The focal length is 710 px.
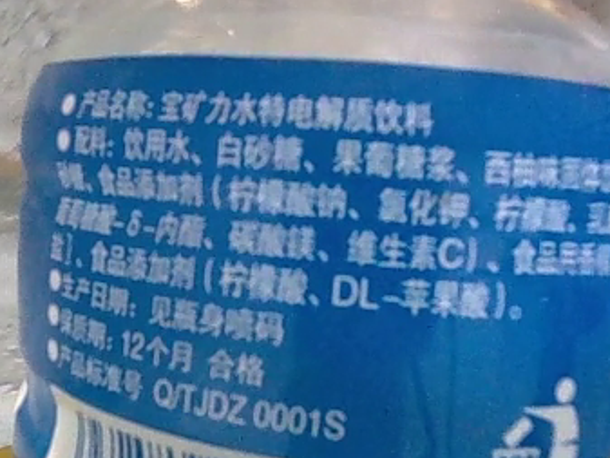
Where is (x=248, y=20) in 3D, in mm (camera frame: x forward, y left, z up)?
(65, 5, 19)

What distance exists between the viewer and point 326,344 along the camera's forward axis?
2.29 inches

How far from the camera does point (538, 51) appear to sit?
0.065 meters

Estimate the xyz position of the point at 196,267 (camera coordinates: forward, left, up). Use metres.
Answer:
(0.061, 0.009, -0.003)

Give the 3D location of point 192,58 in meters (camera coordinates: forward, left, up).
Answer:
(0.063, 0.010, 0.015)

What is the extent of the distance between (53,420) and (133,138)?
2.8 cm

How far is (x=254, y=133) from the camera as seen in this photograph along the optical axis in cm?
6.0

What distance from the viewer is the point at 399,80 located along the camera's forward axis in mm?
60

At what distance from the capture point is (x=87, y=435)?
6.5cm

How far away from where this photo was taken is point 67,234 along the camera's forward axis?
6.7cm

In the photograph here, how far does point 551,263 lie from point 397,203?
14 mm

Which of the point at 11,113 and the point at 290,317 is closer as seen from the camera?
the point at 290,317

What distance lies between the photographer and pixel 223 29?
65 millimetres

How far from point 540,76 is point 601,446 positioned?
0.033m

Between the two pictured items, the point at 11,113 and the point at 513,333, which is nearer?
the point at 513,333

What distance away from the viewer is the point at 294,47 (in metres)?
0.062

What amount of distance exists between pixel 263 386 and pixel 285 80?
2.6cm

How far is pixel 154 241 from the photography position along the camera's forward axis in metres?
0.063

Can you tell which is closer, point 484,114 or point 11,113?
point 484,114

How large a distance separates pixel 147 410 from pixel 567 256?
1.52 inches
